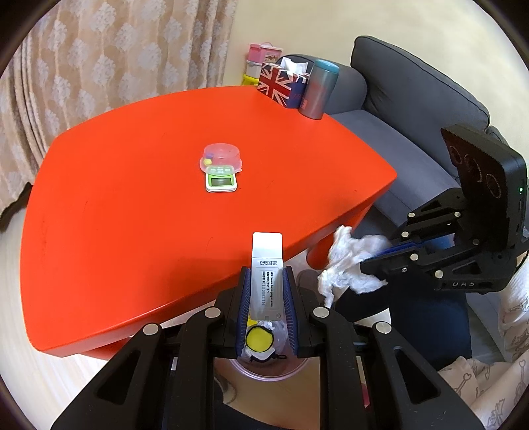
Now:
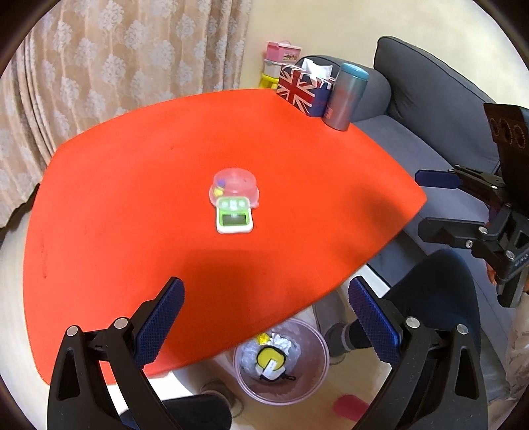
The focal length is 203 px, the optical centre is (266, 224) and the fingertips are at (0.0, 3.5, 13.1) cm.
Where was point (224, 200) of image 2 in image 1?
[212, 167]
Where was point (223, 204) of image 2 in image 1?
[212, 170]
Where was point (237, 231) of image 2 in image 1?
[223, 190]
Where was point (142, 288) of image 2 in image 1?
[140, 241]
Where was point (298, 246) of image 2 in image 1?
[275, 203]
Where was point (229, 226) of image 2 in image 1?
[217, 186]
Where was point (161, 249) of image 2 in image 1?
[158, 209]
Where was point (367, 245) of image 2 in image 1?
[338, 207]
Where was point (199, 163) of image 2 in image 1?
[189, 143]
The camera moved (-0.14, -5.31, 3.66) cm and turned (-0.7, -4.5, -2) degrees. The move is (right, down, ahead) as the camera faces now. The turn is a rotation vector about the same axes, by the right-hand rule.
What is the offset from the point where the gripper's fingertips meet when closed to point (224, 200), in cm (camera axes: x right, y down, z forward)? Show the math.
Match in image 1: (212, 167)
Lens distortion: too large to triangulate
Estimated depth ≈ 22.5 cm
Right of the camera ≈ -4.8 cm
Down from the camera ≈ -2.7 cm
Offset = (right, down, depth) - fingertips = (-4.8, -2.7, 22.5) - (0.0, 3.5, 13.1) = (-4.8, -6.2, 9.4) cm
Is that point where the fingertips would close? no
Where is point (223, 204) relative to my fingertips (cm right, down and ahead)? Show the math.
Match in image 1: (212, 170)
Lens distortion: small
With the camera's turn undone = (212, 170) rotated by (0.7, 4.5, 2) degrees = (231, 167)
Disparity in y = 167 - 204 = -37 px
Pixels from centre = 167 - 224 = -57 px
Depth = (focal length × move down - pixels from centre × move ahead) / disparity = (203 × (-5.31) - (-57) × 3.66) / (-37) = (-1077.93 - (-208.62)) / (-37) = -869.31 / (-37) = 23.5 cm
Right of the camera = (x - centre x) × depth / focal length = (223 - 266) × 23.5 / 203 = -5.0 cm
Down from the camera = (y - centre y) × depth / focal length = (204 - 224) × 23.5 / 203 = -2.3 cm
Offset = (right, down, depth) - fingertips = (-5.0, -2.3, 23.5) - (0.0, 3.5, 13.1) = (-5.0, -5.8, 10.4) cm
Is that point where the fingertips would close? no
